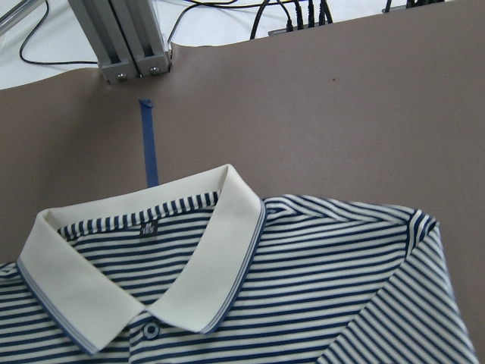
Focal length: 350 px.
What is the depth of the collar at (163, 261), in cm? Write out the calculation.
Actual size ≈ 16.8 cm
Opposite edges: (35, 294), (257, 238)
Size in the image = √((257 − 35)² + (294 − 238)²) = 229 px
Depth = focal length × actual size / size in the image = 350 × 16.8 / 229 = 25.7 cm
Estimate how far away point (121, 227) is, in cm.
28.0
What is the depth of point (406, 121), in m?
0.318
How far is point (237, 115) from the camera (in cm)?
33.2
